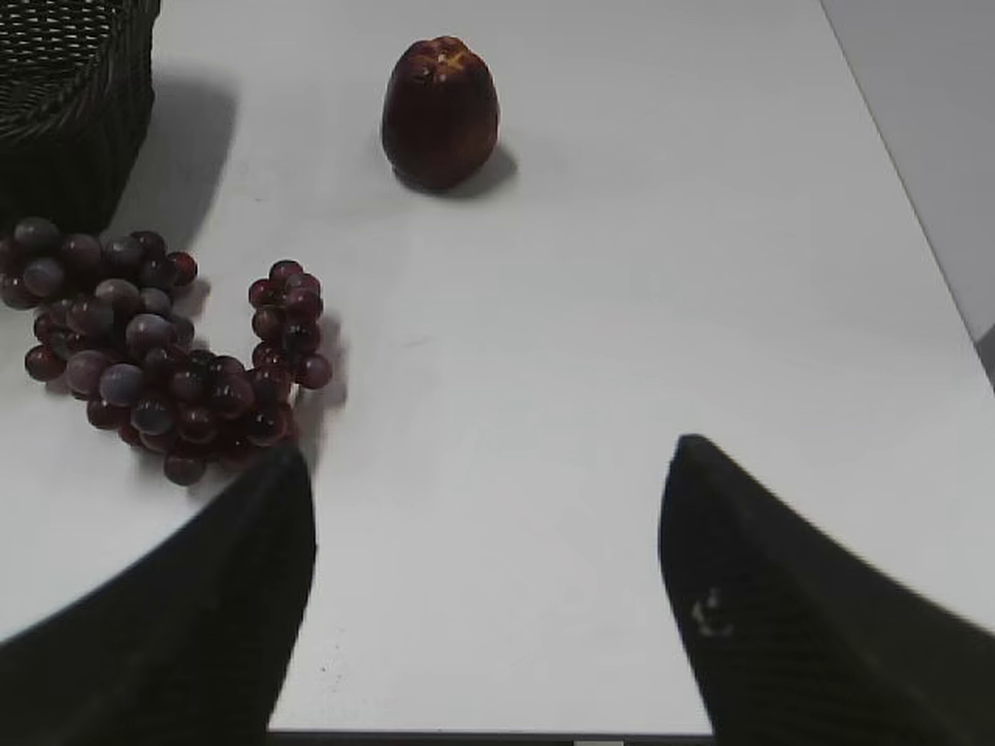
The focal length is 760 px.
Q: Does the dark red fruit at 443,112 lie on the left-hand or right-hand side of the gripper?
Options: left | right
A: left
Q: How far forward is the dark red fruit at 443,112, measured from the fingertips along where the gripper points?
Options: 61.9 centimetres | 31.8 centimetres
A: 31.8 centimetres
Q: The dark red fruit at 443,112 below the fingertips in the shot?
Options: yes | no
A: no
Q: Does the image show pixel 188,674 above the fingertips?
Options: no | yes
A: no
